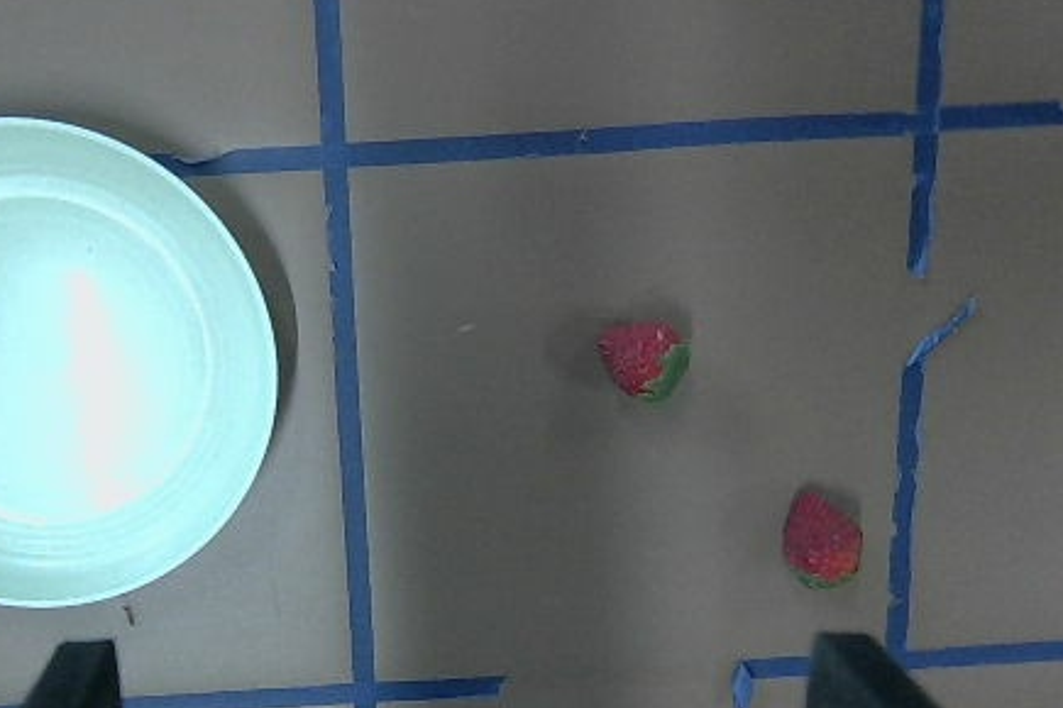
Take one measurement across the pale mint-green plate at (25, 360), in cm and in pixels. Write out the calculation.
Actual size ≈ 19.8 cm
Edges: (24, 120), (24, 604)
Size in the image = 604 − 120 = 484 px
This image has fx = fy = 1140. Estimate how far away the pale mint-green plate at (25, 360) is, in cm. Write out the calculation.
Depth = focal length × actual size / size in the image = 1140 × 19.8 / 484 = 46.6 cm
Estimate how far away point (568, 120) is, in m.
0.456
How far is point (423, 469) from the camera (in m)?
0.488
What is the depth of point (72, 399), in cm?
47.4
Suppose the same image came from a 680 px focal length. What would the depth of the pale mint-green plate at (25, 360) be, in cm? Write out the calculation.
Depth = focal length × actual size / size in the image = 680 × 19.8 / 484 = 27.8 cm
